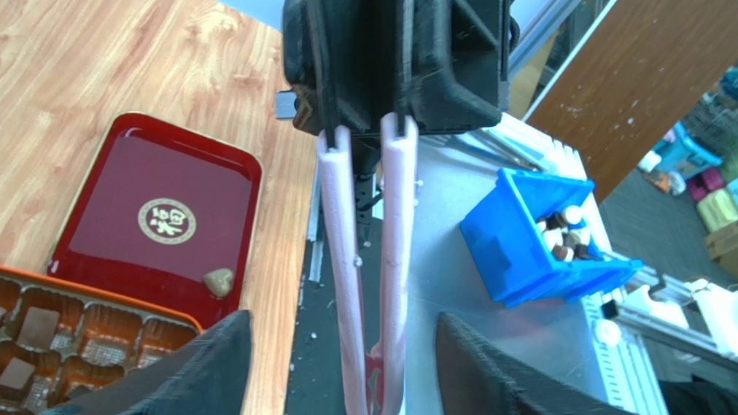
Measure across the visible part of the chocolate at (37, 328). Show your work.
Real size ~ 2.9 cm
Opposite edges: (34, 347), (42, 308)
Size in the image = sqrt((42 - 34)**2 + (347 - 308)**2) = 40 px
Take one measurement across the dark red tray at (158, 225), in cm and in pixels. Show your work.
Real size ~ 17.0 cm
Opposite edges: (81, 189), (249, 246)
Size in the image = sqrt((249 - 81)**2 + (246 - 189)**2) = 177 px
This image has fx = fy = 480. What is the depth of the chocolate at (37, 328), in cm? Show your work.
Depth = focal length * real size / size in the image = 480 * 2.9 / 40 = 34.8 cm
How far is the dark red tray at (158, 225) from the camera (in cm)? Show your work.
Depth = focal length * real size / size in the image = 480 * 17.0 / 177 = 46.1 cm
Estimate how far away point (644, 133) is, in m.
2.35
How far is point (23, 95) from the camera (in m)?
0.48
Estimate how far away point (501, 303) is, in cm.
64.9
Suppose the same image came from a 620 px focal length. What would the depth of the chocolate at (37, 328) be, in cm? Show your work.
Depth = focal length * real size / size in the image = 620 * 2.9 / 40 = 45.0 cm
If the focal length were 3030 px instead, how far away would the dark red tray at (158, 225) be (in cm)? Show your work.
Depth = focal length * real size / size in the image = 3030 * 17.0 / 177 = 291.0 cm
